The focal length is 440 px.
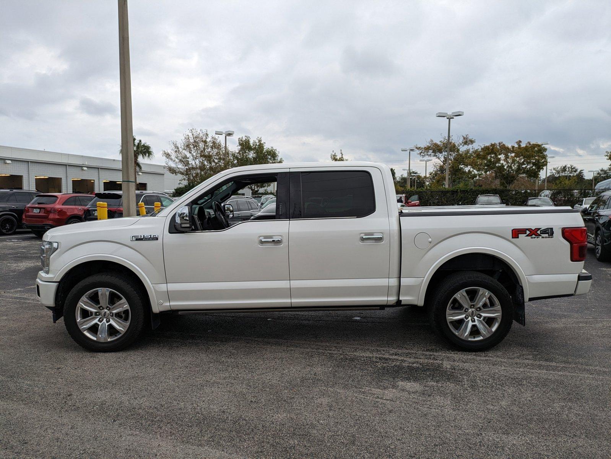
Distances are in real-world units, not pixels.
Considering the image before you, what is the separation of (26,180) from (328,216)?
3881 cm

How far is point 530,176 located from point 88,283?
41252 millimetres

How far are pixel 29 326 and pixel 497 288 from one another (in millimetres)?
5569

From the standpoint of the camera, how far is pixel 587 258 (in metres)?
11.5

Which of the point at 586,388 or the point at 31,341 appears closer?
the point at 586,388

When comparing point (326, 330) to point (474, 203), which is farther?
point (474, 203)

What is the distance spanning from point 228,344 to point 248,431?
1.90 meters

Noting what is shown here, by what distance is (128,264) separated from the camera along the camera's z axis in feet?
15.0

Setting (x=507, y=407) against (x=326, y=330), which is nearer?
(x=507, y=407)

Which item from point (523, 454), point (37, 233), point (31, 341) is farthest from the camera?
point (37, 233)

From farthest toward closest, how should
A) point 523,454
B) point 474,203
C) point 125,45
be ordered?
point 474,203 > point 125,45 > point 523,454

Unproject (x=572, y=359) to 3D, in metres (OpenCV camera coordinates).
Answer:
(2.65, 1.29, 4.42)

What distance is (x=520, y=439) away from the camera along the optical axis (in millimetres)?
3008

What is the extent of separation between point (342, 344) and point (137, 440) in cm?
245

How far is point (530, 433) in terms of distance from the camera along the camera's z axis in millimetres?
3082

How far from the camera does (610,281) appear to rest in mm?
8469

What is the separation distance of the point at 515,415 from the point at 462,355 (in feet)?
3.96

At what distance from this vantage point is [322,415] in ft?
10.9

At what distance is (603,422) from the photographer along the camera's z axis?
3.20 meters

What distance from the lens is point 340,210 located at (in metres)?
4.61

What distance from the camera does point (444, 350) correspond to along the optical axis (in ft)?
15.4

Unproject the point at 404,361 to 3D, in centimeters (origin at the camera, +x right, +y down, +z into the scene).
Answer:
(98, 130, 440)

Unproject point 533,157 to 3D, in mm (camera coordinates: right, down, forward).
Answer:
(19512, -6209, 38094)
